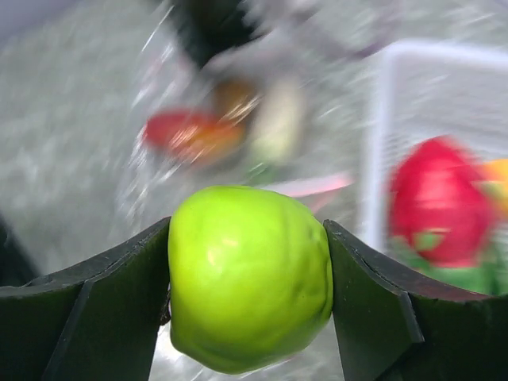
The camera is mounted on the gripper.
Sorting the image centre and the red fruit at x=441, y=212 by x descending, which comes first, the centre or the object?
Answer: the object
If the arm drove the camera straight at either of the green fruit at x=251, y=265 or the red fruit at x=441, y=212 at the same speed, which would leave more time to stop before impact?
Answer: the red fruit
